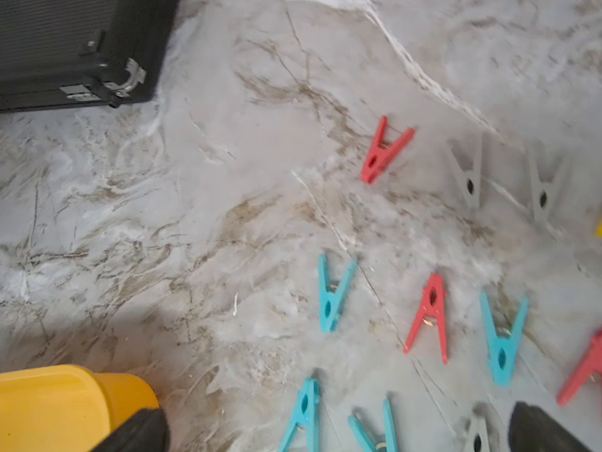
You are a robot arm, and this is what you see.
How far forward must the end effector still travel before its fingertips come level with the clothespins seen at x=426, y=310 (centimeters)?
The clothespins seen at x=426, y=310 are 13.9 cm ahead.
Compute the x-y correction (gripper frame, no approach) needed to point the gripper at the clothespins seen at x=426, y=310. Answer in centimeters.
You'd move 5.8 cm right and 7.9 cm down.
